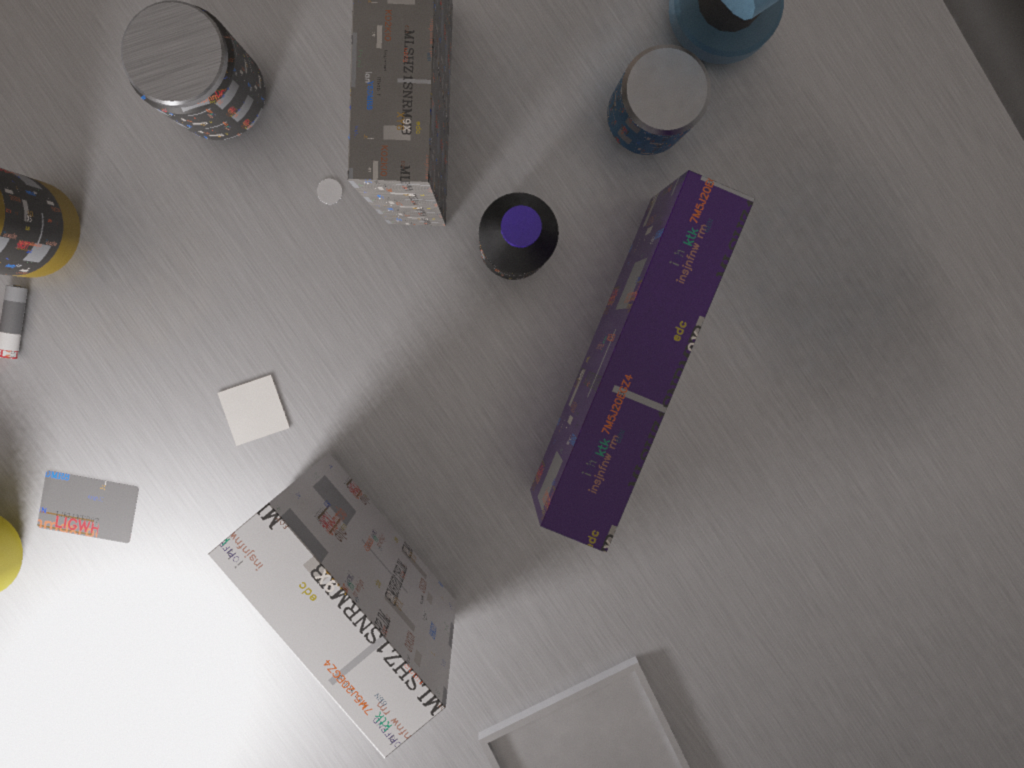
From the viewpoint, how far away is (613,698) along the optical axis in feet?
3.34

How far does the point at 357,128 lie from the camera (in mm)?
689

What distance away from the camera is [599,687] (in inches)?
39.37

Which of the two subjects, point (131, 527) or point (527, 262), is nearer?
point (527, 262)

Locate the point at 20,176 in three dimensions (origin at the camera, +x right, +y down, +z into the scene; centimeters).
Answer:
(-41.0, -17.3, 90.2)

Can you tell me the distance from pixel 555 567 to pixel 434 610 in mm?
150

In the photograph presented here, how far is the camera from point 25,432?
3.255 ft

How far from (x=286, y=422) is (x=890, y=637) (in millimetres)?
602

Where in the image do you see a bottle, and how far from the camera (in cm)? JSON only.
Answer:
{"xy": [517, 235], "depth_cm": 80.2}

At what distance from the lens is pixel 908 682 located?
102.6cm

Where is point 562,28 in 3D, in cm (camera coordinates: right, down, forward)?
(4.6, -32.4, 98.5)

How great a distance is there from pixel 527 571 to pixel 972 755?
1.514ft

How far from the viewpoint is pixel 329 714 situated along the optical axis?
1.01 metres

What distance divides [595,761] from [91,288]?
2.103ft

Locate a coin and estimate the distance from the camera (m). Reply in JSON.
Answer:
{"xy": [329, 191], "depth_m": 0.985}

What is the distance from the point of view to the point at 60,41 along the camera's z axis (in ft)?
3.20

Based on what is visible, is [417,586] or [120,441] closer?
[417,586]

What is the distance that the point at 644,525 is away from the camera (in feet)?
3.32

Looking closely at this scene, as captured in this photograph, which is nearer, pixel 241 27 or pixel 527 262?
pixel 527 262
